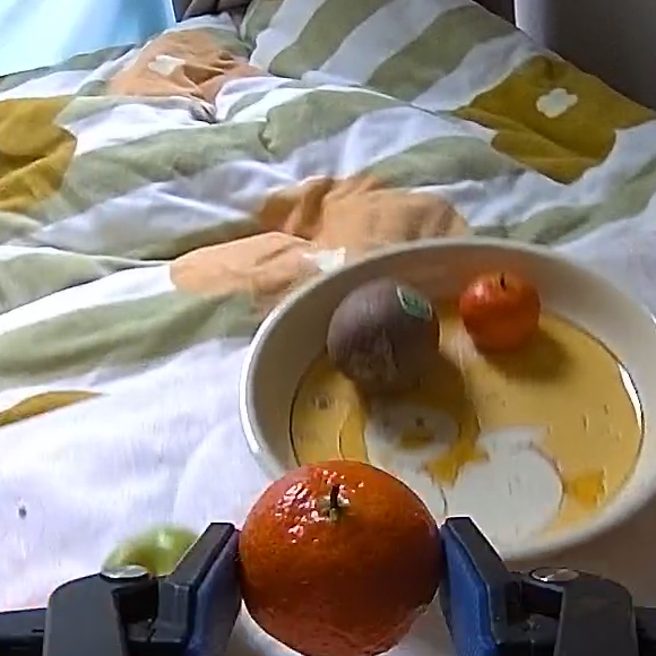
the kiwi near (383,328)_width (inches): 2.0
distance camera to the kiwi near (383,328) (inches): 14.7
